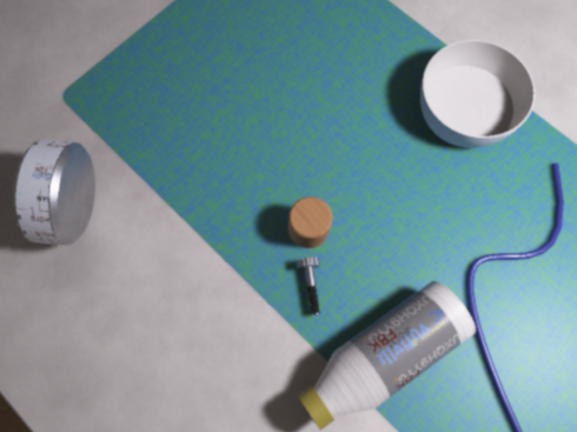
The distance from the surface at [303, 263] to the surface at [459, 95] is 8.6 inches.
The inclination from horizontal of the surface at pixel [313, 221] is 0°.
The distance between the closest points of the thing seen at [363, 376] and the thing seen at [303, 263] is 1.3 inches.
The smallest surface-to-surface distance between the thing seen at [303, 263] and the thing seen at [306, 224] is 0.5 inches.
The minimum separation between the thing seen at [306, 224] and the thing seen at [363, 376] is 3.1 inches.
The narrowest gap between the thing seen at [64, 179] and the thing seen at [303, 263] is 7.3 inches.
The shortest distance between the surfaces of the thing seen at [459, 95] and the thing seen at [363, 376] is 5.1 inches.
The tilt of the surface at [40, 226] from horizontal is 59°.
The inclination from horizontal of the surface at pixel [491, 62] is 76°.
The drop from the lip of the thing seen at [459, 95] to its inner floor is 1.2 inches.
